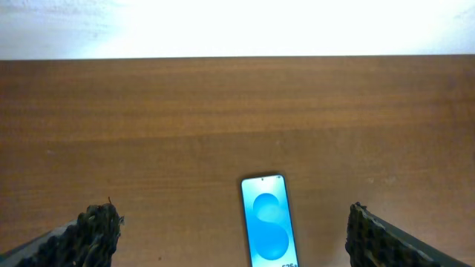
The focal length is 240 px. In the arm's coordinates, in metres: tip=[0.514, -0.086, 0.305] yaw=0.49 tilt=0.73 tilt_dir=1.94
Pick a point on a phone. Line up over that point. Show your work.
Phone: pixel (272, 251)
Where the gripper would land: (217, 204)
Gap right in the image ≈ 0.090 m
Gap up in the image ≈ -0.071 m
Image right, in the arm's axes = (cos(yaw), sin(yaw)) = (cos(0.49), sin(0.49)) = (0.882, 0.471)
Image up, in the arm's axes = (-sin(yaw), cos(yaw)) = (-0.471, 0.882)
Move = gap right × image right + gap up × image up = 0.090 × (0.882, 0.471) + (-0.071) × (-0.471, 0.882) = (0.113, -0.020) m
Target = tip + move = (0.514, -0.086) + (0.113, -0.020) = (0.627, -0.106) m
Length of the move = √(0.113² + (-0.020)²) = 0.115 m
Lined up before the move (within 0.02 m)? 0.115 ≥ 0.02, so no
